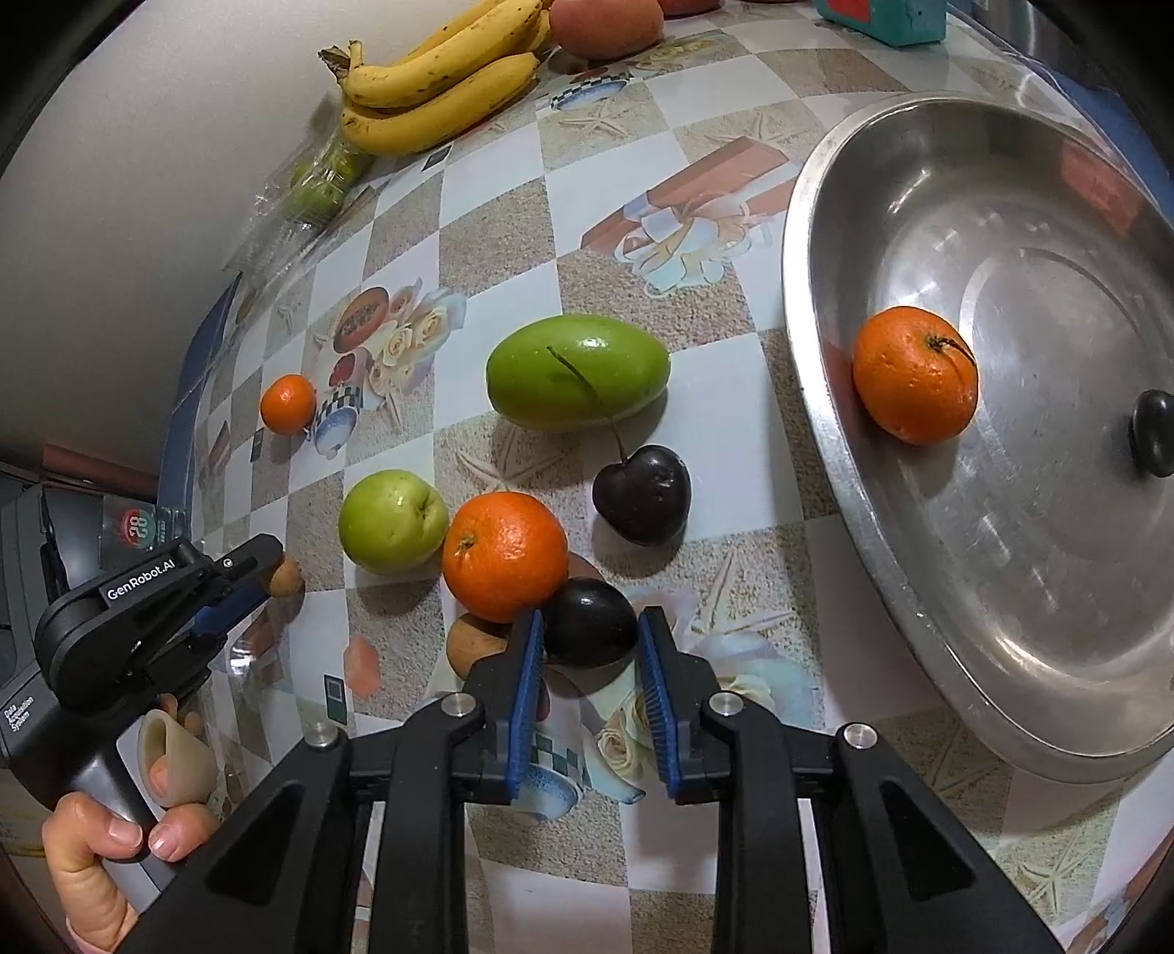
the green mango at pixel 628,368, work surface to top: 3.3 centimeters.
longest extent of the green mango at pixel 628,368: 5.4 centimeters.
